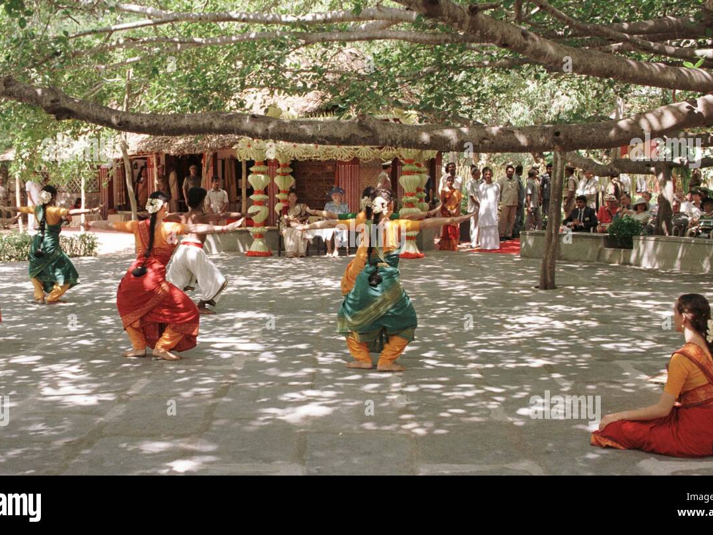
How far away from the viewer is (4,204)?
27424mm

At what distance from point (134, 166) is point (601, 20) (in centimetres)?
1890

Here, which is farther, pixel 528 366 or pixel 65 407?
pixel 528 366

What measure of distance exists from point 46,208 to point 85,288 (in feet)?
7.19

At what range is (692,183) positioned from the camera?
21607 millimetres

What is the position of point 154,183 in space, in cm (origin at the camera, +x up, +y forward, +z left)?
(237, 2514, 571)

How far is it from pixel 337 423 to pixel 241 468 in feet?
3.63

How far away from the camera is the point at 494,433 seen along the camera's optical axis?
583cm

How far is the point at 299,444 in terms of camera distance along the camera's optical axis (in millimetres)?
5620

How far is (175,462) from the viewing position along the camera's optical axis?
17.2 feet

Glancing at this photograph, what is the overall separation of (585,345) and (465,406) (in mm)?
2717

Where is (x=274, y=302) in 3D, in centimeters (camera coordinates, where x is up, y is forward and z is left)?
(-47, 1177, 108)

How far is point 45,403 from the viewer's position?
21.9 feet

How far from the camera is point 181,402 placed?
263 inches

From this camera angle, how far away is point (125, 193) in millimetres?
27695

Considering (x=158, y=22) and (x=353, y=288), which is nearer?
(x=353, y=288)

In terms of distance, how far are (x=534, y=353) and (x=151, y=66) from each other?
7620mm

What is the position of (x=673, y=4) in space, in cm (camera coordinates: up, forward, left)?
(334, 1119, -404)

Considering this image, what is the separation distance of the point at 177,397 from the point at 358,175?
13.3 m

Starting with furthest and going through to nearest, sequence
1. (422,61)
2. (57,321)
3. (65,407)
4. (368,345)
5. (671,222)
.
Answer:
(671,222) > (422,61) > (57,321) > (368,345) > (65,407)

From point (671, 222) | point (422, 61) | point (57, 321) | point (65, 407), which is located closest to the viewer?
point (65, 407)

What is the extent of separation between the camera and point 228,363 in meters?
8.11

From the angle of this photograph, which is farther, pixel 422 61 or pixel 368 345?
pixel 422 61
